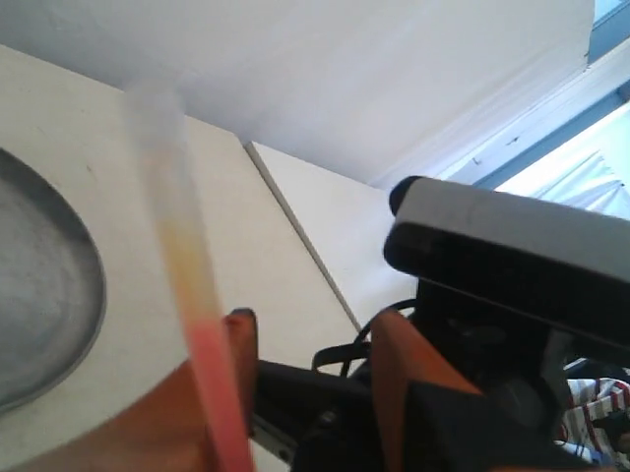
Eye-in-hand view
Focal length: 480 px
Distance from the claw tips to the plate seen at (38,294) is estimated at fourteen inches.
